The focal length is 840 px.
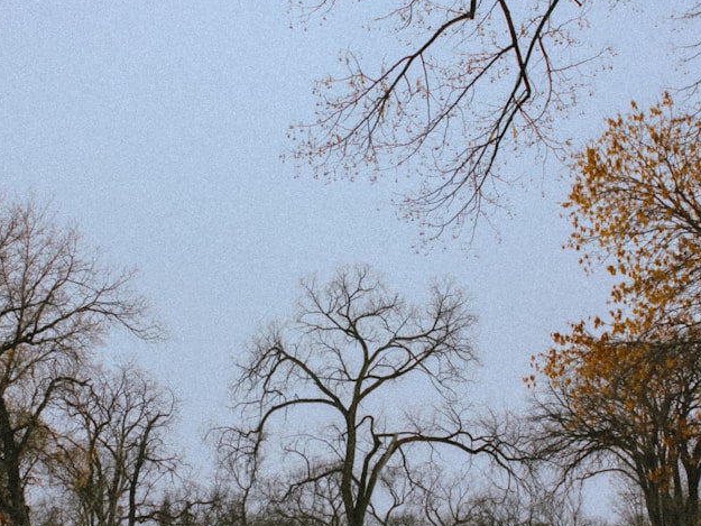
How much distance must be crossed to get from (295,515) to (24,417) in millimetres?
22321

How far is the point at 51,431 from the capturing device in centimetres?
2122

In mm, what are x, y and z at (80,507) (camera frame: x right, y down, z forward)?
(-11022, 9967, 33301)

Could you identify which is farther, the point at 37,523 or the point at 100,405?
the point at 37,523

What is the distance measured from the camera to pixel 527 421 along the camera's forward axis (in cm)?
2465

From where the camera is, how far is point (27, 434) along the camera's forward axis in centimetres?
2038

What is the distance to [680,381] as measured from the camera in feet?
39.0

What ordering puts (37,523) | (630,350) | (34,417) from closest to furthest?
(630,350) → (34,417) → (37,523)

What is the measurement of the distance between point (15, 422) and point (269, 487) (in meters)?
28.0

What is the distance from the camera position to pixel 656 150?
1289 centimetres

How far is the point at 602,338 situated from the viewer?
480 inches

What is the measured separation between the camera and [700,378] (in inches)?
494

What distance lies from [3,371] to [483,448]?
1431 centimetres

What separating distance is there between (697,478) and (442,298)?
912 cm

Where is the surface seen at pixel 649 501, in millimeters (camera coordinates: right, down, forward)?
(9442, 7556, 26606)

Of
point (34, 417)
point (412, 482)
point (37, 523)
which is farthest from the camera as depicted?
point (37, 523)

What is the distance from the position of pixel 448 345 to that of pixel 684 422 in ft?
48.6

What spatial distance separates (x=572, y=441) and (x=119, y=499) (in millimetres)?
22059

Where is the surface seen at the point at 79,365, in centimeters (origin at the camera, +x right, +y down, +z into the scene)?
(-718, 270, 2175)

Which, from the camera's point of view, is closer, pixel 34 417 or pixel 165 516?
pixel 34 417

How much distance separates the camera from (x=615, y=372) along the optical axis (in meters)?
12.1

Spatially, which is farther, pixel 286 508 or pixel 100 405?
pixel 286 508

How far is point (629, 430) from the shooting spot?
23.4 m
